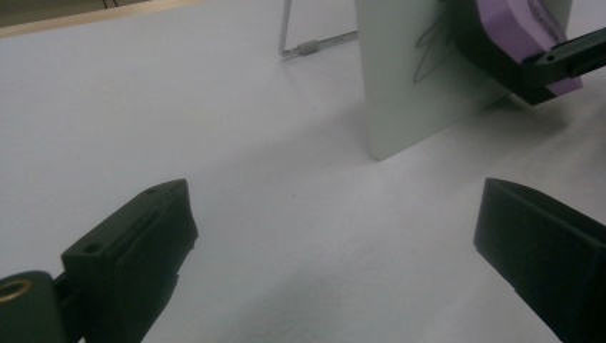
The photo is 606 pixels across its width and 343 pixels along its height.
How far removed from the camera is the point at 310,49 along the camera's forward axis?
28.6 centimetres

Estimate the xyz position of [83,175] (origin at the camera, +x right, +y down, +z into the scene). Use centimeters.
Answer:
(-13.2, 0.2, 18.5)

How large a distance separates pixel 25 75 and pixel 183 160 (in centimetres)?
19.0

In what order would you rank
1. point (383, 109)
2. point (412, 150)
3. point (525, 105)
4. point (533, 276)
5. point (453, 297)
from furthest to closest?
point (525, 105) > point (412, 150) > point (383, 109) > point (453, 297) > point (533, 276)

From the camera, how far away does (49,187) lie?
0.179 metres

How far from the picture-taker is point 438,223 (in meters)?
0.165

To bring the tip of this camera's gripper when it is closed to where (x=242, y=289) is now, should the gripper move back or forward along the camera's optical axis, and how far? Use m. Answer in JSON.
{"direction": "forward", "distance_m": 0.028}

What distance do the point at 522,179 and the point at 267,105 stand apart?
174 mm

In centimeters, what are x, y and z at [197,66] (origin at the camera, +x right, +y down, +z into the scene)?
(-9.2, -9.2, 27.1)

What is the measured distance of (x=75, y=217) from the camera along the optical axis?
16.6 centimetres

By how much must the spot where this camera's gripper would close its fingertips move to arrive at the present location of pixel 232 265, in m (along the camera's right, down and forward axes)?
(-0.044, 0.037, 0.035)

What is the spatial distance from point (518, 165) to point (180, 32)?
321 mm

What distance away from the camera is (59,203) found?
172mm

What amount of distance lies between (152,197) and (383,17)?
5.64 inches

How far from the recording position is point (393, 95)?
18.1cm

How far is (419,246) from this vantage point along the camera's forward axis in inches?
6.15

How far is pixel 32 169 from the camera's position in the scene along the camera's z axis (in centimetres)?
18.9

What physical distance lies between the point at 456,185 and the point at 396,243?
0.058 m

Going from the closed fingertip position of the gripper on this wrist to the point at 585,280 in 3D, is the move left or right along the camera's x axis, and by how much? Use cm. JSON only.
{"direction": "right", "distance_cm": 4.5}

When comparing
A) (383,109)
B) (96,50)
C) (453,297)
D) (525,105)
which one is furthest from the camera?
(96,50)

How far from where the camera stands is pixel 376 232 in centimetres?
16.1

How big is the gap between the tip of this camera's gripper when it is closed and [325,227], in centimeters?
5.4

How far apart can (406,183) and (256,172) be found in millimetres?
90

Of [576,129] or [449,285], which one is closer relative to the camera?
[449,285]

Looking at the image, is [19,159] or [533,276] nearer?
[533,276]

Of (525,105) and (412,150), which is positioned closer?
(412,150)

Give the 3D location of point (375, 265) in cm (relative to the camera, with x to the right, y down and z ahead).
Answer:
(3.5, 4.5, 14.9)
